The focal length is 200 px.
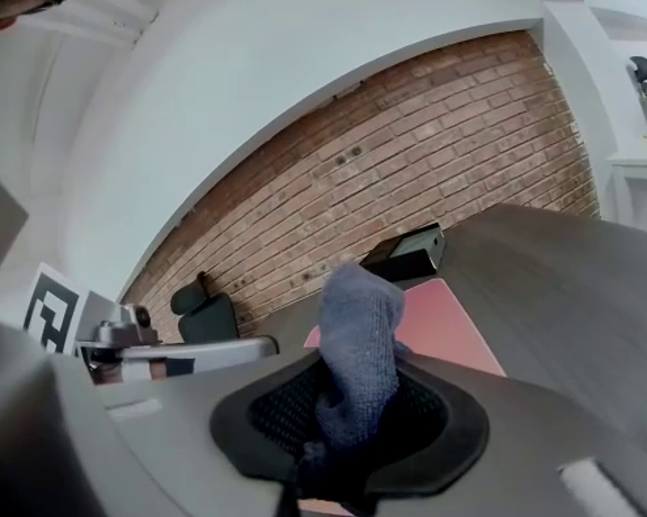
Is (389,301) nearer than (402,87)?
Yes

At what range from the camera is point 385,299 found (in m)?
0.10

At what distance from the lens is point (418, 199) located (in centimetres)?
68.7

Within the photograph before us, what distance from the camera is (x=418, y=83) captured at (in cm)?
54.5

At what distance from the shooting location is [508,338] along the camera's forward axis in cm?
19.8

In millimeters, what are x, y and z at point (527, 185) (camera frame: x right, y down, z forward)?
(830, -303, 531)

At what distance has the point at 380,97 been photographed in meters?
0.60

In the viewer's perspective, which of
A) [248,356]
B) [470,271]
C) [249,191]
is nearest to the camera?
[248,356]

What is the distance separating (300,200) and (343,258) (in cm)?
30.4

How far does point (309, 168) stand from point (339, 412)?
0.81 m

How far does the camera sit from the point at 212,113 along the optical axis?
2.179 ft

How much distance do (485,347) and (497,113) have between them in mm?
882

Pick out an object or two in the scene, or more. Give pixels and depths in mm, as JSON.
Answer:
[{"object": "cloth", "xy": [356, 329], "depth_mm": 89}]

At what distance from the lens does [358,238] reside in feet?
2.62

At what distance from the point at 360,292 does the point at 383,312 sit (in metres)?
0.01

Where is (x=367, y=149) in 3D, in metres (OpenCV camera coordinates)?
(0.159, -0.417, 0.683)

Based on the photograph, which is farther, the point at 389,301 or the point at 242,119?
the point at 242,119

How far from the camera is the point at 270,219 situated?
0.88 metres
